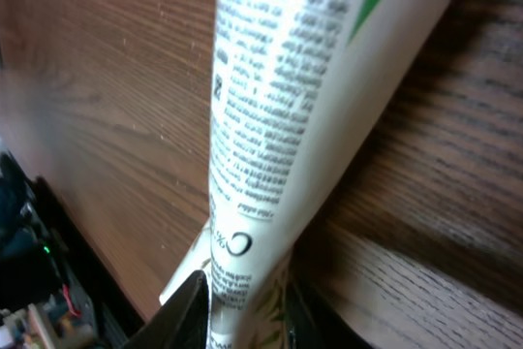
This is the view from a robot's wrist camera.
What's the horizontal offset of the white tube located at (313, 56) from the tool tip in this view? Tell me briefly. Just about 1.2 centimetres to the right.
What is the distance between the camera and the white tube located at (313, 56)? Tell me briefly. Depth: 5.5 centimetres.
